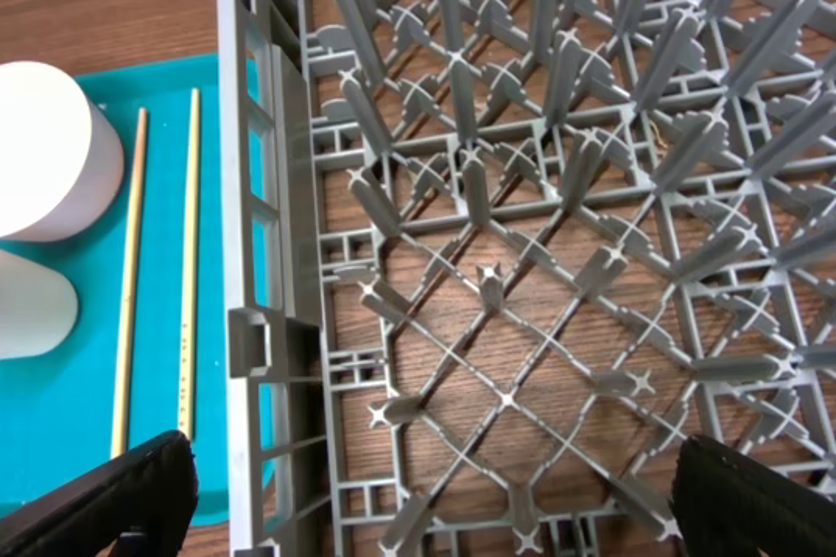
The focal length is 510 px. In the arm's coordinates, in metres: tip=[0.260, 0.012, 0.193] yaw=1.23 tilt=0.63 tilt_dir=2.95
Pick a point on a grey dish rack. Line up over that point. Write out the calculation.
Grey dish rack: pixel (691, 81)
Going straight down, the gripper lands at: (473, 403)
Gap right in the image ~ 0.133 m
Gap up in the image ~ 0.187 m
Image right, in the arm's axes = (cos(yaw), sin(yaw)) = (cos(1.23), sin(1.23)) = (0.334, 0.942)
Image up, in the arm's axes = (-sin(yaw), cos(yaw)) = (-0.942, 0.334)
Move = gap right * image right + gap up * image up = 0.133 * (0.334, 0.942) + 0.187 * (-0.942, 0.334) = (-0.132, 0.188) m
New position = tip + move = (0.260, 0.012) + (-0.132, 0.188) = (0.128, 0.200) m
Distance to move = sqrt((-0.132)**2 + 0.188**2) = 0.230 m
Already lined up (within 0.02 m)? 0.230 >= 0.02, so no
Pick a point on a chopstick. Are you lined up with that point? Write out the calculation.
Chopstick: pixel (131, 259)
Going straight down, the gripper lands at: (473, 403)
Gap right in the image ~ -0.228 m
Gap up in the image ~ 0.091 m
Image right, in the arm's axes = (cos(yaw), sin(yaw)) = (cos(1.23), sin(1.23)) = (0.334, 0.942)
Image up, in the arm's axes = (-sin(yaw), cos(yaw)) = (-0.942, 0.334)
Move = gap right * image right + gap up * image up = -0.228 * (0.334, 0.942) + 0.091 * (-0.942, 0.334) = (-0.162, -0.184) m
New position = tip + move = (0.260, 0.012) + (-0.162, -0.184) = (0.098, -0.172) m
Distance to move = sqrt((-0.162)**2 + (-0.184)**2) = 0.245 m
Lined up (within 0.02 m)? 0.245 >= 0.02, so no
